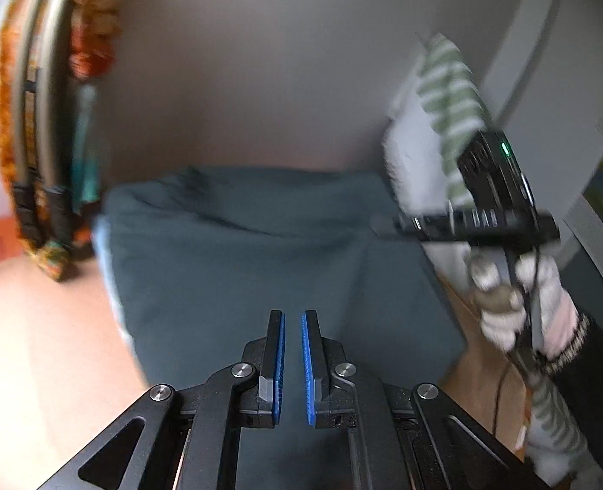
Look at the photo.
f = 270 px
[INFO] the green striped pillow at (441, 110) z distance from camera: 36 cm
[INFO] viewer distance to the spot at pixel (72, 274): 14 cm
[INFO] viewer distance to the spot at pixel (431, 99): 36 cm
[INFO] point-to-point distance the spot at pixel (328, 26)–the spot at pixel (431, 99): 23 cm
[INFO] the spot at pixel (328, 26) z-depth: 24 cm
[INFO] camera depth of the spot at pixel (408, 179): 41 cm
